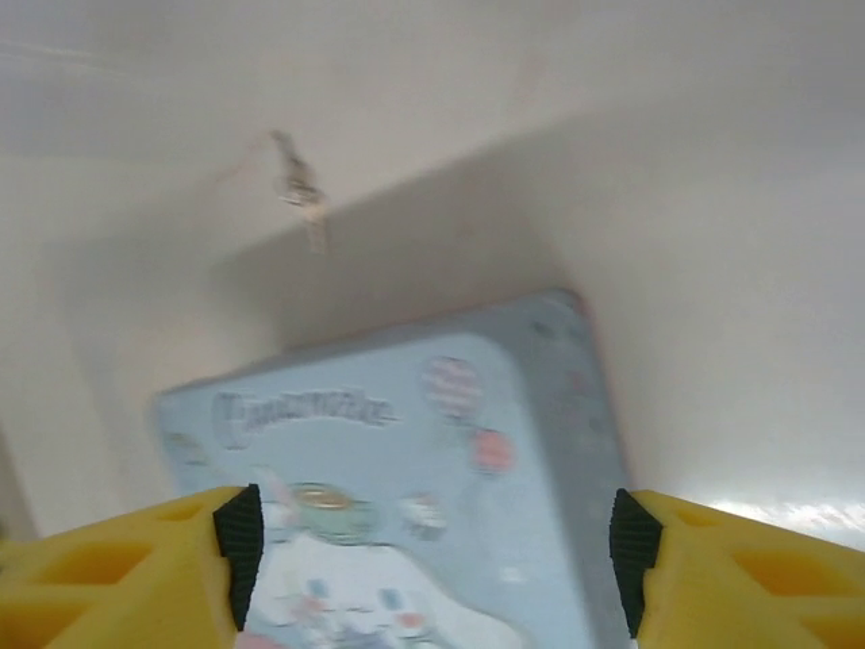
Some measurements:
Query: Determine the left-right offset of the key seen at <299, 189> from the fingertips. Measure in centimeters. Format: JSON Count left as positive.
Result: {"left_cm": 6.5}
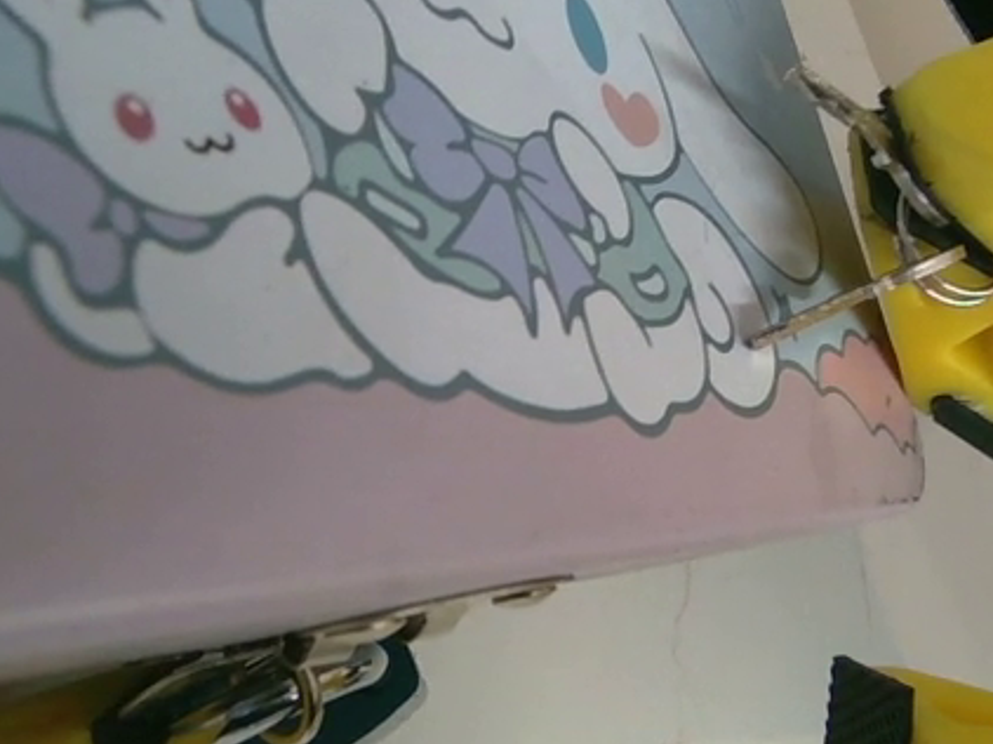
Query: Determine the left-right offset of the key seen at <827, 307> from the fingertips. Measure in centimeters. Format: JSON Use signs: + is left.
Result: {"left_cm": -3.3}
